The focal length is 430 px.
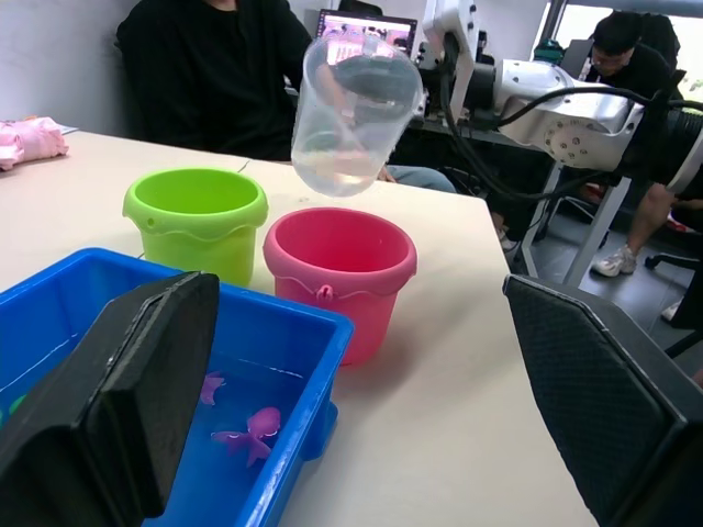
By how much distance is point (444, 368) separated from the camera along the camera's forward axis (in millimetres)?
349

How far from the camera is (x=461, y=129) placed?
14.77 inches

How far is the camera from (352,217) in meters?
0.364

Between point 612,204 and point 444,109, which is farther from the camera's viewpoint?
point 612,204

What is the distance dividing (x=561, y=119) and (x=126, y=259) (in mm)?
354

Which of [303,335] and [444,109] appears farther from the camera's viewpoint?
[444,109]

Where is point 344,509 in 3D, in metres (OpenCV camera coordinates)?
(-0.001, 0.137, 0.236)

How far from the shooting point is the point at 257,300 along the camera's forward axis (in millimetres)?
264

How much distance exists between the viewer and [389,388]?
1.065ft

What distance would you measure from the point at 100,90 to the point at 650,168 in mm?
956

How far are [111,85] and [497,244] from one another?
841 mm

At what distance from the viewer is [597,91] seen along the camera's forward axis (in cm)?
34.3

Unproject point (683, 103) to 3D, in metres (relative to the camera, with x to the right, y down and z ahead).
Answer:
(0.263, -0.124, 0.328)

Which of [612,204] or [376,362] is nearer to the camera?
[376,362]

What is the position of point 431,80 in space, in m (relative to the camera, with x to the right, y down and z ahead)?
(0.073, -0.155, 0.365)

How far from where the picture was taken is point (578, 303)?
0.075m

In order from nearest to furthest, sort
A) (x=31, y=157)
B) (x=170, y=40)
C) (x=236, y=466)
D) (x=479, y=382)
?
1. (x=236, y=466)
2. (x=479, y=382)
3. (x=31, y=157)
4. (x=170, y=40)

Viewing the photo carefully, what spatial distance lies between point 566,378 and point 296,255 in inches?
11.55

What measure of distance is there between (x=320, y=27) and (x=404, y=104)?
130.0cm

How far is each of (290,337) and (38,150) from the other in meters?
0.576

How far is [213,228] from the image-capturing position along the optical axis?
32.9cm

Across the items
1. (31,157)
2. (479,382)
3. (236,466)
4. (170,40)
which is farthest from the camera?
(170,40)

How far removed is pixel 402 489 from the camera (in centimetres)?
25.3
